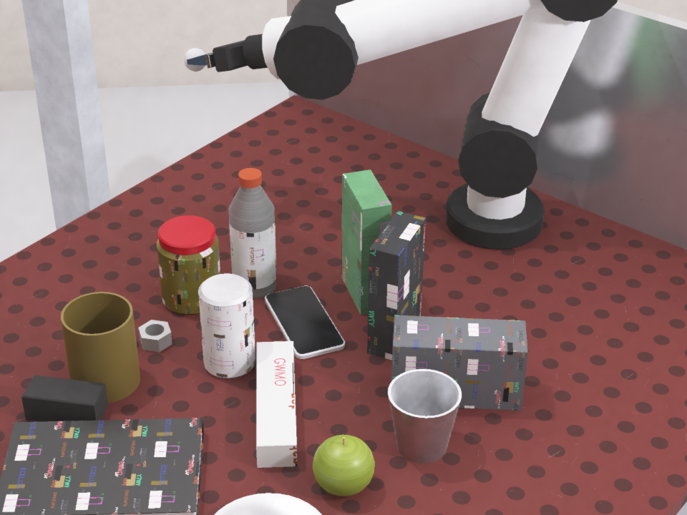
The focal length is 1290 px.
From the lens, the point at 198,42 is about 3.84 m away.
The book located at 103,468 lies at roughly 1.47 m from the camera.
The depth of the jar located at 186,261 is 1.68 m.
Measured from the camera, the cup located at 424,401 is 1.54 m away.
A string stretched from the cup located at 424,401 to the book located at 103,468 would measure 0.38 m.
